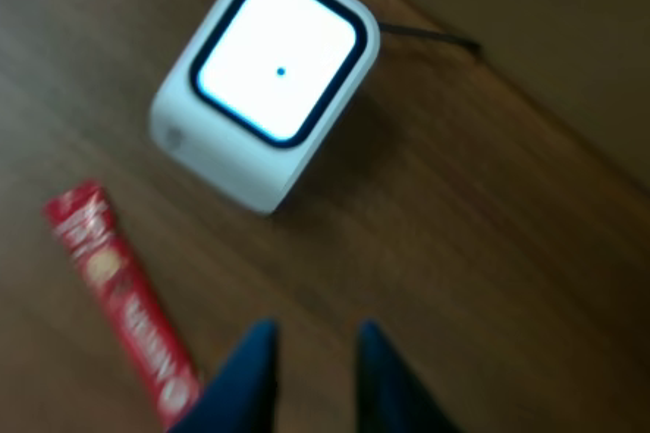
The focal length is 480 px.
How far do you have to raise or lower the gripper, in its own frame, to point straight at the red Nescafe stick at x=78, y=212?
down: 6.9 centimetres
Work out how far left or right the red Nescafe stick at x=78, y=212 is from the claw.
left: 14.1 centimetres
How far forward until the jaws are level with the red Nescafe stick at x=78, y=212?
17.0 centimetres
